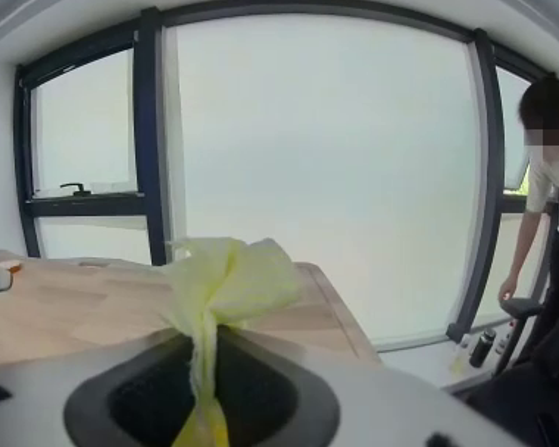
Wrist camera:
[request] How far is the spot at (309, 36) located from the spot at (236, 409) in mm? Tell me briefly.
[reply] Somewhere around 1189 mm.
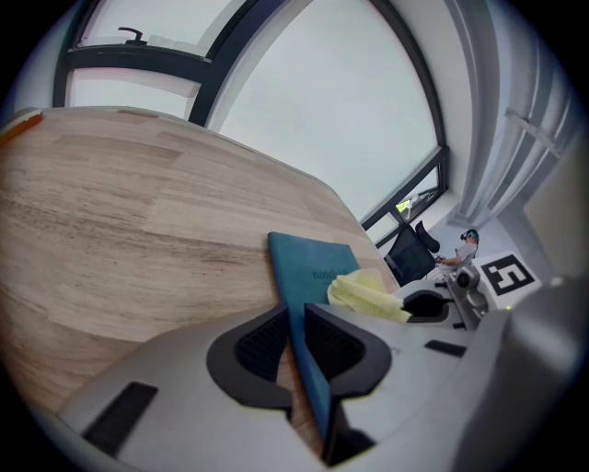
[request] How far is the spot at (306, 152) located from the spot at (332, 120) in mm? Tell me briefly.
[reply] Somewhere around 242 mm.
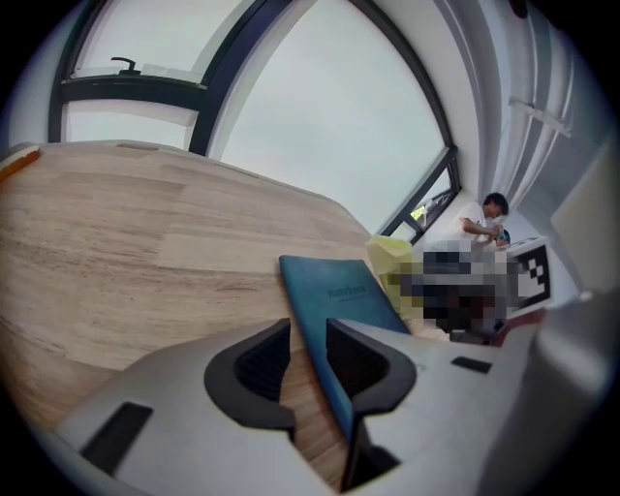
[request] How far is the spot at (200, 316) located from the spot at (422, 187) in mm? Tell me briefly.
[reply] Somewhere around 1730 mm.
